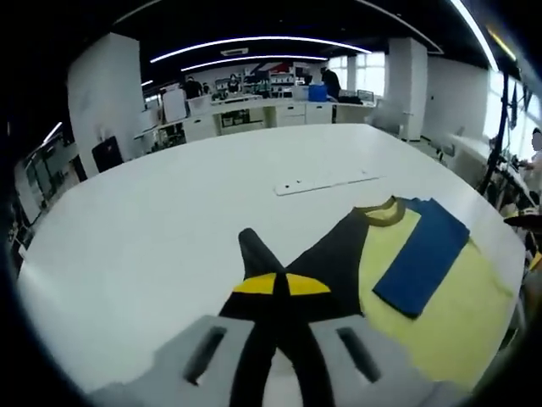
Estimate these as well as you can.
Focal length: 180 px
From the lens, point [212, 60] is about 4.49m away.
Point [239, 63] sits 4.97m from the camera.
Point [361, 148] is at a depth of 0.62m.
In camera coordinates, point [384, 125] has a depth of 2.20m.
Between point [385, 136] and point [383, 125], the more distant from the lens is point [383, 125].
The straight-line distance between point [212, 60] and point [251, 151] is 6.44m.
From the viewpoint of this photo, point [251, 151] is 0.63m away.
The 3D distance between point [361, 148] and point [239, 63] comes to 6.68m.
